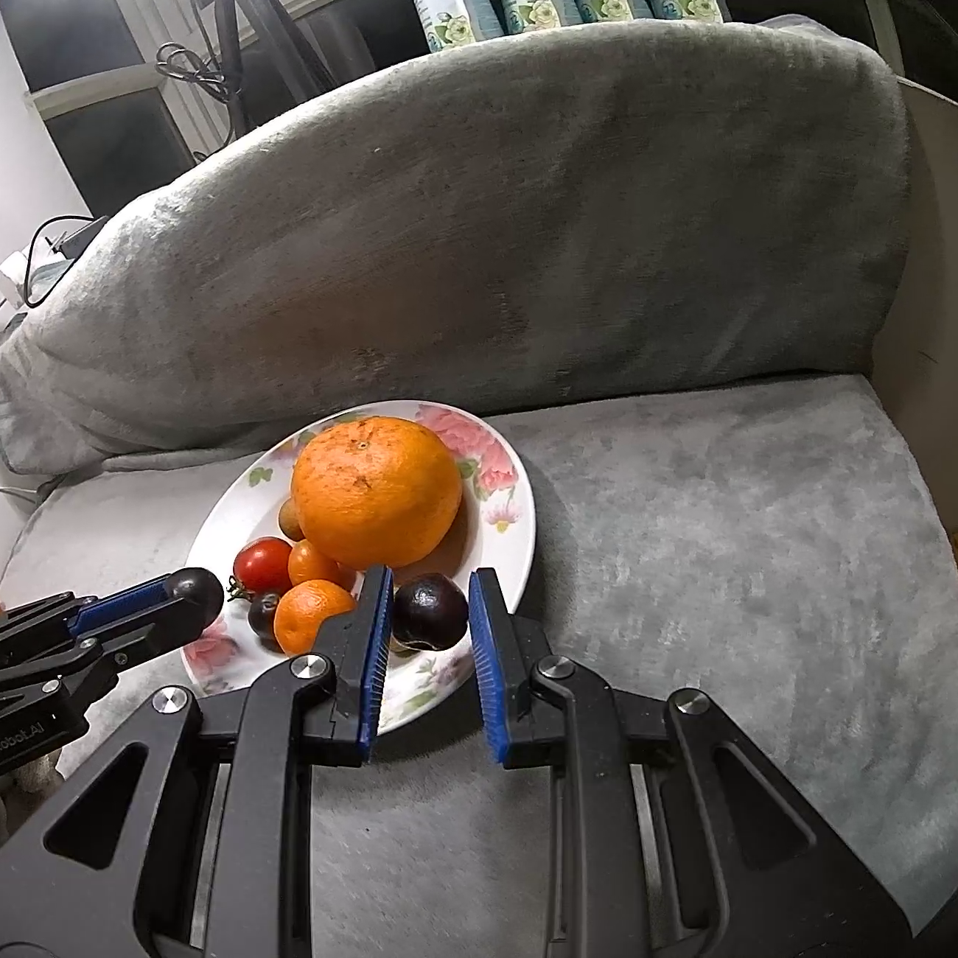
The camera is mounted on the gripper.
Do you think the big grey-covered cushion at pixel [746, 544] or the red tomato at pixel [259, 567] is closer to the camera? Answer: the big grey-covered cushion
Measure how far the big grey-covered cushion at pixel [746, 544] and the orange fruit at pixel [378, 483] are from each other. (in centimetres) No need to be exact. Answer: around 15 cm
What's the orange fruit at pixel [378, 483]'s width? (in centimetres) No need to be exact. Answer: around 7 cm
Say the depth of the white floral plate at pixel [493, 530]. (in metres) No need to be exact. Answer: around 0.18 m
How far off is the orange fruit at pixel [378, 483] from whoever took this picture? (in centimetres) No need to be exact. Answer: around 17 cm
